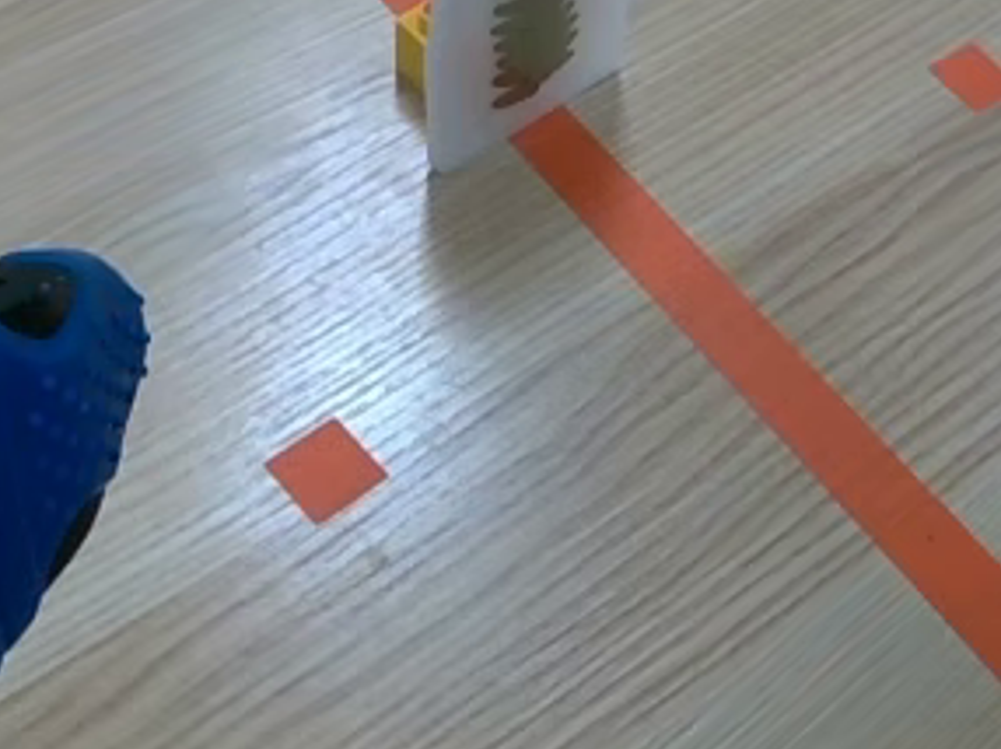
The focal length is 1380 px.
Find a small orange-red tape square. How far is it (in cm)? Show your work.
Pixel: (323, 470)
Edge pixels: (294, 496), (359, 442)
Apparent size = sqrt((359 - 294)^2 + (496 - 442)^2) = 85 px
Actual size ≈ 1.9 cm
Distance = focal length * actual size / apparent size = 1380 * 1.9 / 85 = 30.8 cm
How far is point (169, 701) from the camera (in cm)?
28.2
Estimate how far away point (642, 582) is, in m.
0.300
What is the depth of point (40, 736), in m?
0.277
